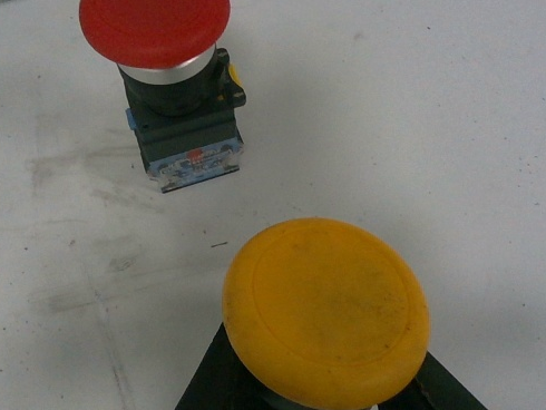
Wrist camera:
**How far off is the surface at (380, 384) from whoever took this picture? Roughly is fine. Tell me briefly.**
The surface at (380, 384) is at a depth of 7 centimeters.

**How much distance separates the camera from the surface at (254, 182)? Roughly is fine. Answer in a sentence.**
From the viewpoint of this photo, the surface at (254, 182) is 18 centimeters away.

**Depth reading at the surface at (223, 136)? Roughly is fine. Answer in a sentence.**
From the look of it, the surface at (223, 136) is 15 centimeters from the camera.

**Roughly how far is the surface at (156, 343) from the surface at (223, 136) in the actual scene? Roughly is fine. Answer in a sentence.**
distance from the surface at (156, 343) to the surface at (223, 136) is roughly 7 centimeters

**From where this photo was taken, how far away is the surface at (527, 329)? Roughly is fine. Answer in a sentence.**
The surface at (527, 329) appears at a camera distance of 16 centimeters.

